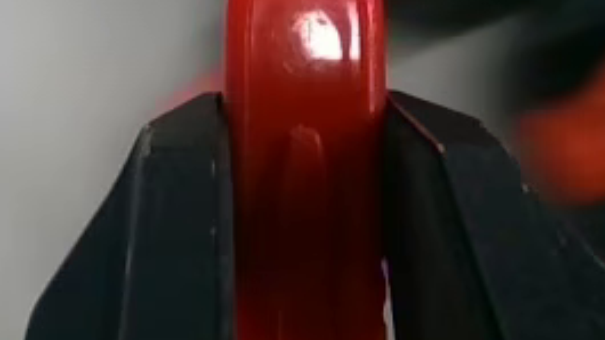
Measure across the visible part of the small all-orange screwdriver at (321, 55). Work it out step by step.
Actual size ≈ 1.6 cm
Opposite edges: (224, 55), (384, 55)
Size in pixels = 384 − 224 = 160 px
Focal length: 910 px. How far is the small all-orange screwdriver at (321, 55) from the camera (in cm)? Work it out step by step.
Distance = focal length × actual size ÷ size in pixels = 910 × 1.6 ÷ 160 = 9.1 cm
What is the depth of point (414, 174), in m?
0.079
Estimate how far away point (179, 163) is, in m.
0.079
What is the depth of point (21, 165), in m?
0.165
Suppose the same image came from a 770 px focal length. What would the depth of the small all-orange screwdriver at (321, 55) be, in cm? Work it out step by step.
Distance = focal length × actual size ÷ size in pixels = 770 × 1.6 ÷ 160 = 7.7 cm
